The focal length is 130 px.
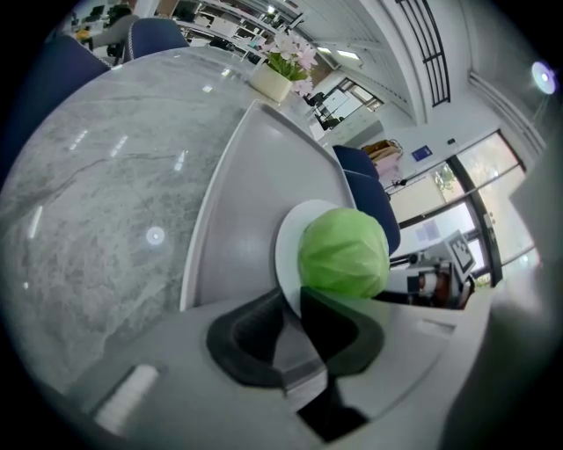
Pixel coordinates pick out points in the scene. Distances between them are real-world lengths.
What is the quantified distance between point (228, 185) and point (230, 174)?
14 millimetres

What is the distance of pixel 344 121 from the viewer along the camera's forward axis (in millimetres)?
3218

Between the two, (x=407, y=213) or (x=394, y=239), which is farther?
(x=407, y=213)

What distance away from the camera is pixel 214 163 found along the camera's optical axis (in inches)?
4.98

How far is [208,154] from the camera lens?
0.125m

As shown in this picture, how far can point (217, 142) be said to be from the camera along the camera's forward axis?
0.139 metres

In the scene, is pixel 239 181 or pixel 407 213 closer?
pixel 239 181

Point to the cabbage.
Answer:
[343, 252]

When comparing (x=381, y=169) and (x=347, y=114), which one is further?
(x=347, y=114)

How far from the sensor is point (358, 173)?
477mm

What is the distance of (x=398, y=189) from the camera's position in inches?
104.99

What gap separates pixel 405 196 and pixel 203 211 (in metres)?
4.011

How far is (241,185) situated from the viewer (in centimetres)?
13.3

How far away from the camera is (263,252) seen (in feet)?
0.406

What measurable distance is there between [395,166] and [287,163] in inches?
139.07

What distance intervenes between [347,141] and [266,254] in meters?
4.158

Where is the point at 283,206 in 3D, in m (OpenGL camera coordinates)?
(-0.005, 0.021, -0.162)

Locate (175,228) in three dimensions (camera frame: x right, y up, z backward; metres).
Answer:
(-0.087, -0.003, -0.085)
